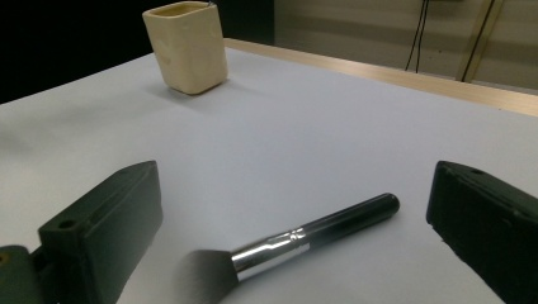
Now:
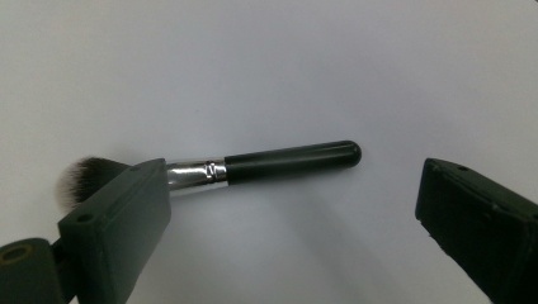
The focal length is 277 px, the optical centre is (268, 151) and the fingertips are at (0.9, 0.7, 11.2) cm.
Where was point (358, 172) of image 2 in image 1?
[402, 219]
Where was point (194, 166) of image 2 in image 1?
[280, 236]
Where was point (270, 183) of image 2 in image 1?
[341, 240]
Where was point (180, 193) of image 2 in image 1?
[273, 262]
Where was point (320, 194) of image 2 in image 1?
[377, 243]
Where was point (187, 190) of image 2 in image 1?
[278, 259]
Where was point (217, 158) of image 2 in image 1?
[295, 227]
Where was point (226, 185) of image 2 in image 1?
[308, 248]
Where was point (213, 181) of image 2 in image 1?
[298, 245]
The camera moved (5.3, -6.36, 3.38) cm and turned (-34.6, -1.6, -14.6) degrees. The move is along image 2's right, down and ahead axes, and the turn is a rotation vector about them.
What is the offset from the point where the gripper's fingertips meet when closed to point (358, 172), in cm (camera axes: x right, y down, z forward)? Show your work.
In image 1: (402, 219)
Lens distortion: small
With the camera's turn undone = (402, 219) rotated by (34.6, 1.6, 14.6) degrees = (412, 82)
Parallax in y = 82 - 172 = -90 px
Pixels from centre = 82 - 151 = -69 px
Depth = (focal length * move down - pixels from centre * move ahead) / parallax = (277 * (-6.36) - (-69) * 3.38) / (-90) = (-1761.72 - (-233.22)) / (-90) = -1528.5 / (-90) = 17.0 cm
Right of the camera = (x - centre x) * depth / focal length = (358 - 268) * 17.0 / 277 = 5.5 cm
Down from the camera = (y - centre y) * depth / focal length = (172 - 151) * 17.0 / 277 = 1.3 cm
From the fingertips = (right, down, depth) - fingertips = (5.5, 1.3, 17.0) - (0.9, 0.7, 11.2) = (4.6, 0.6, 5.8) cm
Between the fingers? no
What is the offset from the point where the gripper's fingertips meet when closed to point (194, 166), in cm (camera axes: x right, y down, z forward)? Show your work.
In image 1: (280, 236)
Lens distortion: small
With the camera's turn undone = (280, 236) rotated by (34.6, 1.6, 14.6) degrees = (288, 67)
Parallax in y = 67 - 166 = -99 px
Pixels from centre = 67 - 151 = -84 px
Depth = (focal length * move down - pixels from centre * move ahead) / parallax = (277 * (-6.36) - (-84) * 3.38) / (-99) = (-1761.72 - (-283.92)) / (-99) = -1477.8 / (-99) = 14.9 cm
Right of the camera = (x - centre x) * depth / focal length = (194 - 268) * 14.9 / 277 = -4.0 cm
Down from the camera = (y - centre y) * depth / focal length = (166 - 151) * 14.9 / 277 = 0.8 cm
From the fingertips = (right, down, depth) - fingertips = (-4.0, 0.8, 14.9) - (0.9, 0.7, 11.2) = (-4.9, 0.1, 3.7) cm
Between the fingers? no
